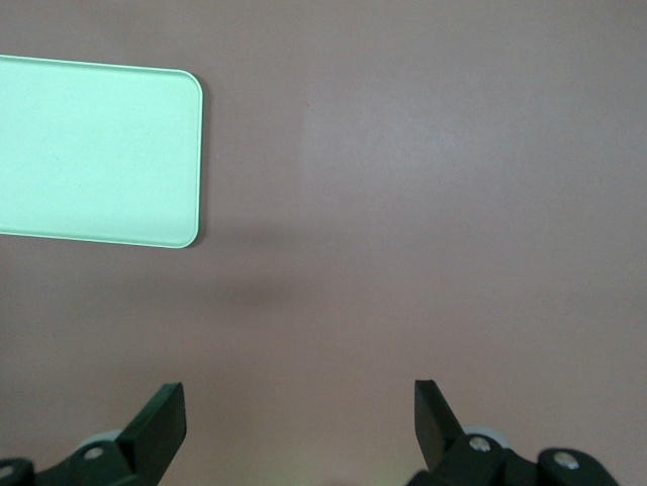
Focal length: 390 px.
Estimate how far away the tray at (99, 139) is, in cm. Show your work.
Actual size ~ 26.5 cm
Opposite edges: (91, 240), (105, 65)
Size in pixels = sqrt((105 - 91)**2 + (240 - 65)**2) = 176 px
Distance = focal length * actual size / size in pixels = 390 * 26.5 / 176 = 58.7 cm
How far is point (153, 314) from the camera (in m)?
0.64
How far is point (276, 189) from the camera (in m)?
0.60
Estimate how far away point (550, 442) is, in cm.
66.3
